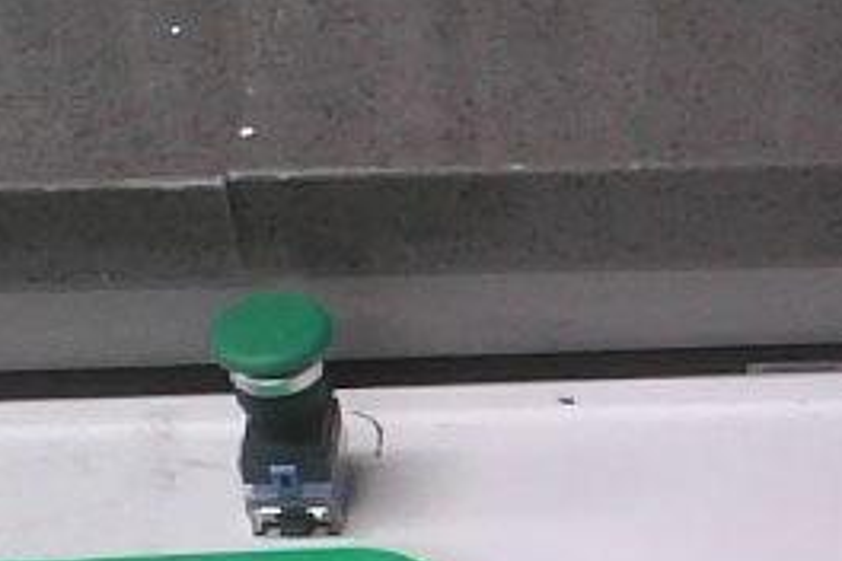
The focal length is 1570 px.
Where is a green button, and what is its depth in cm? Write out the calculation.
Pixel: (279, 333)
Edges: (212, 334), (330, 334)
Size in the image = 330 - 212 = 118 px
Actual size: about 3.6 cm
Depth = focal length * actual size / size in the image = 1570 * 3.6 / 118 = 47.9 cm
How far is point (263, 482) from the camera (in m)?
0.503
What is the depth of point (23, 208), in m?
0.518
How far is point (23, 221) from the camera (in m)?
0.520
